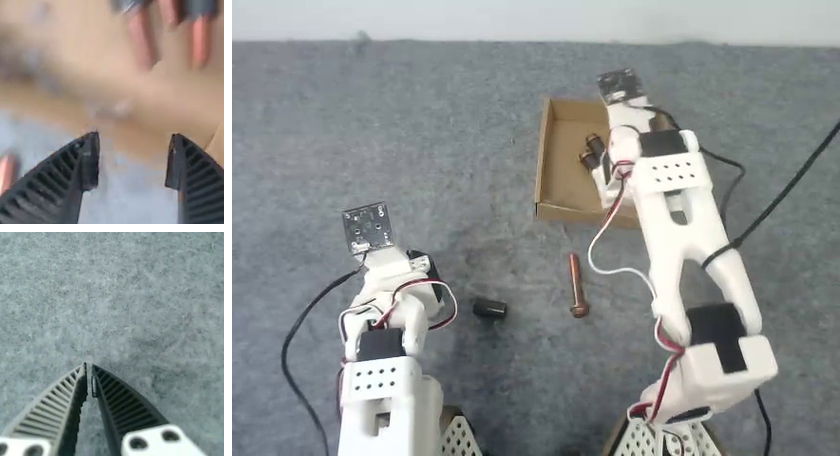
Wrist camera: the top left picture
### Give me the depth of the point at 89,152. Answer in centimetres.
About 11.7 cm

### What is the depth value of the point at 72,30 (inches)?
About 7.6 in

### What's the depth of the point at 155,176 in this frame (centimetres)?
About 20.7 cm

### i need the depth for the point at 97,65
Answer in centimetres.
About 19.6 cm

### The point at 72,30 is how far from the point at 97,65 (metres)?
About 0.023 m

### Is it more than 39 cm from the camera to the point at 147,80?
No

